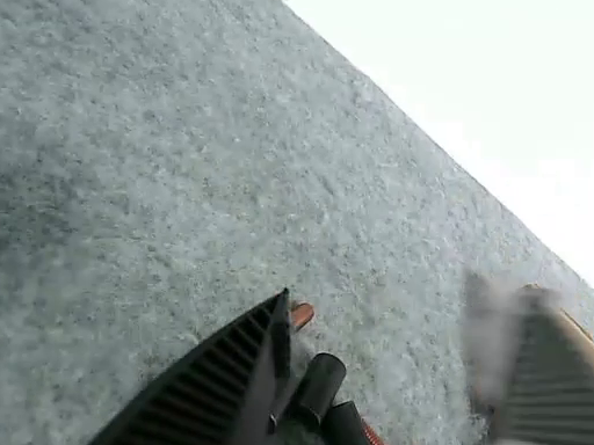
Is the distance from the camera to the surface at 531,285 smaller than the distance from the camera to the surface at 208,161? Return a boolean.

False

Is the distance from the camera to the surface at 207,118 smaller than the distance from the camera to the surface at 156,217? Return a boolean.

False

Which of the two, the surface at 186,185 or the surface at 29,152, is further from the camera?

The surface at 186,185

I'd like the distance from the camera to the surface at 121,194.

~0.227 m

